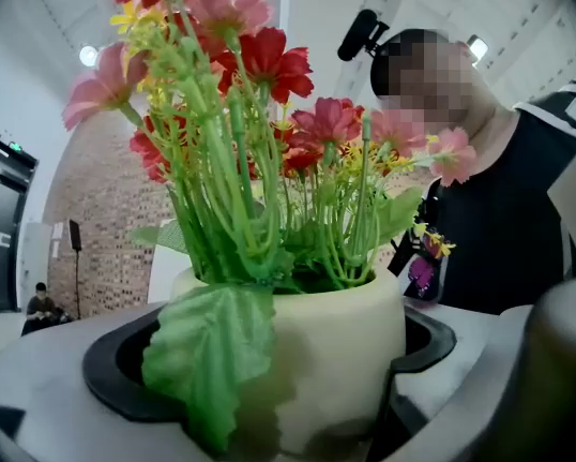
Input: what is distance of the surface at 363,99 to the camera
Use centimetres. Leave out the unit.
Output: 121.0
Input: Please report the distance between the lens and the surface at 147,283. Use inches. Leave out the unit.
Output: 55.1
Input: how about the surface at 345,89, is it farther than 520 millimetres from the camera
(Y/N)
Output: Y
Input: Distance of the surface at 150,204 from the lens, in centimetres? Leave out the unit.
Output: 156.9
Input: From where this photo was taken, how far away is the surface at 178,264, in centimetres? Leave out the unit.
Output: 136.7
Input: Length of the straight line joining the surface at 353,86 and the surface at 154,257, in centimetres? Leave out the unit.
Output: 258.9
